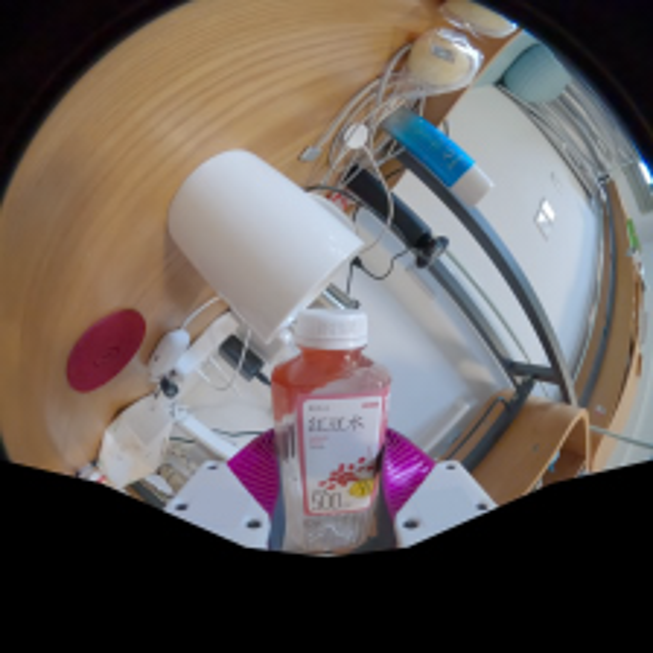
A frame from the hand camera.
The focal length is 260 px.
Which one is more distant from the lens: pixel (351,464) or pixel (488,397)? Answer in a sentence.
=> Comparing pixel (351,464) with pixel (488,397), the object at greater depth is pixel (488,397).
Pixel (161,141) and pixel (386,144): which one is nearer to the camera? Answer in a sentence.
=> Of pixel (161,141) and pixel (386,144), the lower depth value goes to pixel (161,141).
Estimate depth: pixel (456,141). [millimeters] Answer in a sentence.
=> The range from the camera to pixel (456,141) is 486 mm.
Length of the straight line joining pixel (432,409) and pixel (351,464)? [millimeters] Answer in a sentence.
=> Pixel (351,464) lies at a distance from pixel (432,409) of about 445 mm.
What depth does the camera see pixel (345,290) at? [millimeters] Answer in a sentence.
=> The distance from the camera to pixel (345,290) is 440 mm.
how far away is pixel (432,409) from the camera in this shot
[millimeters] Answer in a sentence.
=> Relative to the camera, pixel (432,409) sits at a depth of 481 mm.
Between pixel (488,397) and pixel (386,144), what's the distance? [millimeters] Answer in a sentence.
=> The real-world distance between pixel (488,397) and pixel (386,144) is approximately 545 mm.
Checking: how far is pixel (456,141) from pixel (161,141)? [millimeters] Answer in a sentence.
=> The distance from pixel (456,141) to pixel (161,141) is 735 mm.
